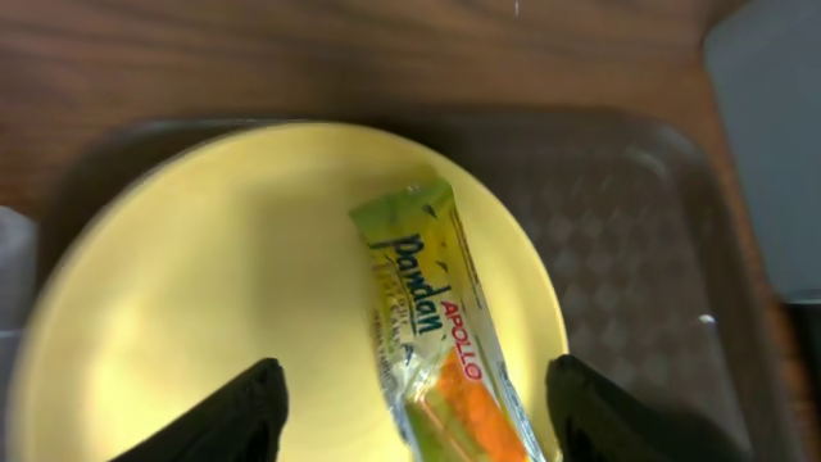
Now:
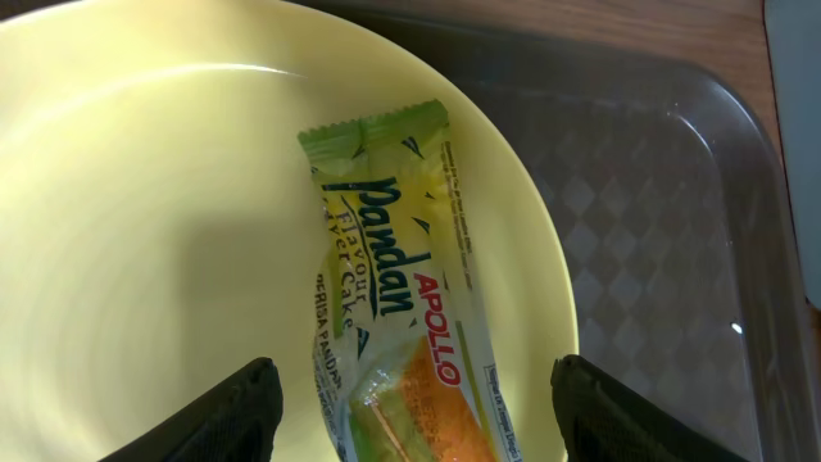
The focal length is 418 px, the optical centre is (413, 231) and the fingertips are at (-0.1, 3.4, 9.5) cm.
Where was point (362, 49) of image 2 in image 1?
[389, 147]
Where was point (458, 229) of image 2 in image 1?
[467, 266]
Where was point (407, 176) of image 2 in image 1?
[427, 232]
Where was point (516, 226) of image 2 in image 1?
[510, 259]
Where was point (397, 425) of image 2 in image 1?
[440, 413]
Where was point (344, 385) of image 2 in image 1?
[399, 386]
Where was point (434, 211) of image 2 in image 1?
[449, 254]
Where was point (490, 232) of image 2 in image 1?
[492, 264]
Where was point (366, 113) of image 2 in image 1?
[393, 190]
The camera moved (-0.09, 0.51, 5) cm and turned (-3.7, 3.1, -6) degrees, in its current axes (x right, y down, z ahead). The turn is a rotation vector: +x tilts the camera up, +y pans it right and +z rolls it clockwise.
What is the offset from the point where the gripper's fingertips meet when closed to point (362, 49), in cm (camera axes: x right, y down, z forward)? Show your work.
Match in image 1: (389, 147)
Lens distortion: small
Without the rotation = (389, 147) rotated by (3.7, -3.1, 6) degrees = (376, 115)
Parallax in y = 115 − 49 = 66 px
Pixels from centre = 115 − 231 = -116 px
Depth = (focal length × move down − pixels from centre × move ahead) ÷ parallax = (418 × 0.51 − (-116) × 5) ÷ 66 = (213.18 − (-580)) ÷ 66 = 793.18 ÷ 66 = 12.0 cm
Right of the camera = (x − centre x) × depth ÷ focal length = (362 − 413) × 12.0 ÷ 418 = -1.5 cm
Down from the camera = (y − centre y) × depth ÷ focal length = (49 − 231) × 12.0 ÷ 418 = -5.2 cm
From the fingertips = (right, down, depth) − fingertips = (-1.5, -5.2, 12.0) − (-0.1, 3.4, 9.5) = (-1.4, -8.6, 2.5) cm
Between the fingers? no
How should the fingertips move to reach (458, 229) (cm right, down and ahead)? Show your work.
Match in image 1: (467, 266)
Lens distortion: small
Without the rotation = (467, 266) rotated by (3.7, -3.1, 6) degrees = (442, 243)
Parallax in x = 442 − 458 = -16 px
Pixels from centre = 442 − 413 = 29 px
Depth = (focal length × move right − pixels from centre × move ahead) ÷ parallax = (418 × (-0.09) − 29 × 5) ÷ (-16) = (-37.62 − 145) ÷ (-16) = -182.62 ÷ (-16) = 11.4 cm
Right of the camera = (x − centre x) × depth ÷ focal length = (458 − 413) × 11.4 ÷ 418 = 1.2 cm
Down from the camera = (y − centre y) × depth ÷ focal length = (229 − 231) × 11.4 ÷ 418 = -0.1 cm
From the fingertips = (right, down, depth) − fingertips = (1.2, -0.1, 11.4) − (-0.1, 3.4, 9.5) = (1.3, -3.5, 1.9) cm
Between the fingers? no
